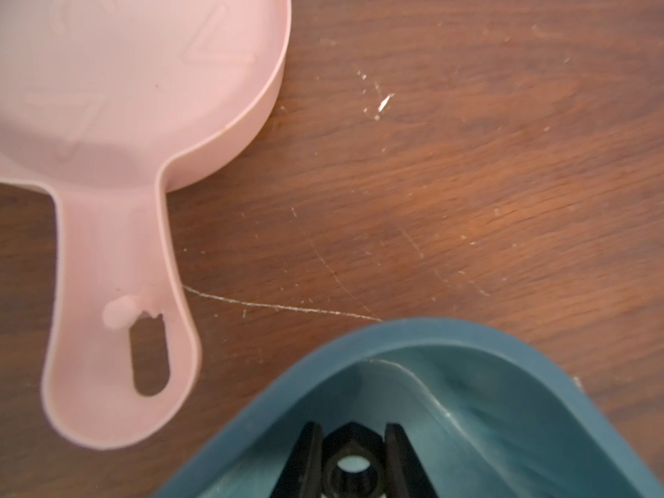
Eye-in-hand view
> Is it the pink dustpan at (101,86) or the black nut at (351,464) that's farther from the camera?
pink dustpan
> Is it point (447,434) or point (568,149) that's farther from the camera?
point (568,149)
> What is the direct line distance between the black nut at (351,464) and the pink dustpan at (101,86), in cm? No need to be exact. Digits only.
16
